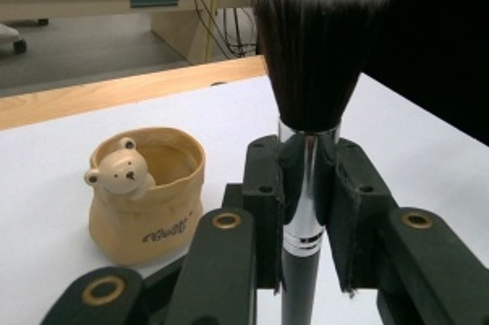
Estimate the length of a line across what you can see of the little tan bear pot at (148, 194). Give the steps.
Physical span ≈ 10.1 cm
Edge pixels: (141, 128), (153, 261)
Apparent span = sqrt((153 - 141)^2 + (261 - 128)^2) = 134 px
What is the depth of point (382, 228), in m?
0.072
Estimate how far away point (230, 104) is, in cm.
46.8
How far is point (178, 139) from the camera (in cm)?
27.7
